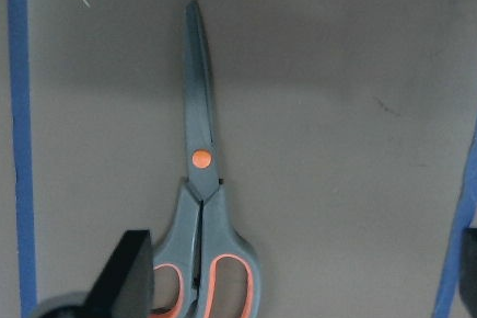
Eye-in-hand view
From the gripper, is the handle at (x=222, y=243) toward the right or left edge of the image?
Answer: left
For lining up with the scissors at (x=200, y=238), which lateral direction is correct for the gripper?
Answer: left
